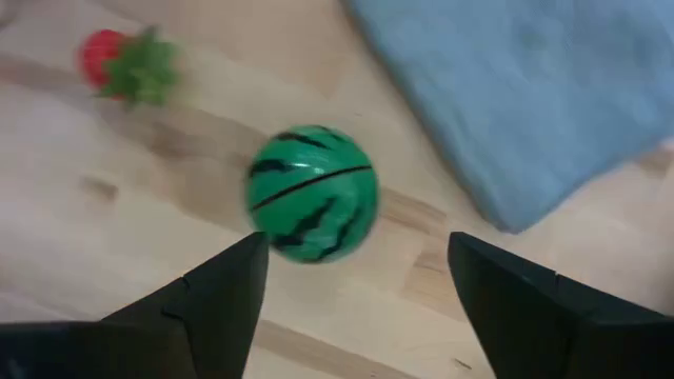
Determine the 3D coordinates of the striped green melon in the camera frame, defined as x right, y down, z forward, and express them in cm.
(-0.8, 0.2, 13.2)

